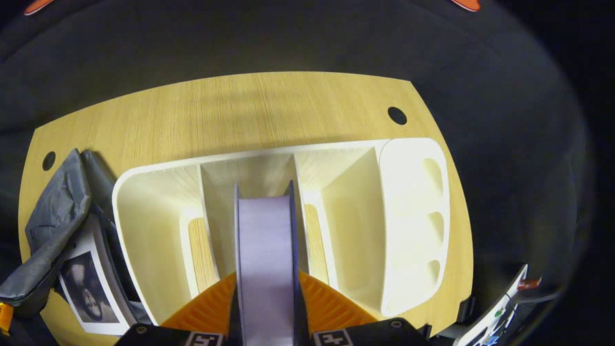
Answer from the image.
depth to the white bookshelf at 403,209	20.7 centimetres
depth reading for the book at 266,257	12.1 centimetres
the white bookshelf at 403,209 to the book at 266,257 dist	15.1 centimetres
distance camera to pixel 280,312	10.7 centimetres
more distant: pixel 72,221 or pixel 367,80	Pixel 367,80
pixel 402,148 distance from lens	20.9 centimetres
